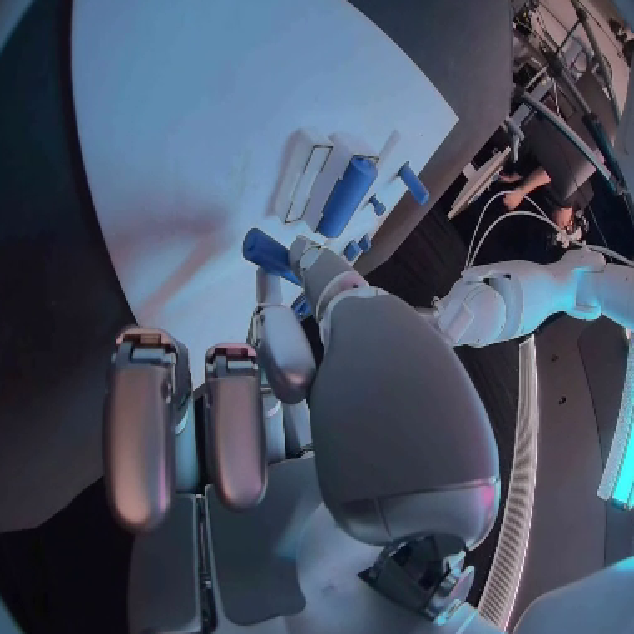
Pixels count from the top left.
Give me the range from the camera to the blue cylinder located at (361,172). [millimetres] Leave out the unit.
141

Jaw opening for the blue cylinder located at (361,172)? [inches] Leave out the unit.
0.9

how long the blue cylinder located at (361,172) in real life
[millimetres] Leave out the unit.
64

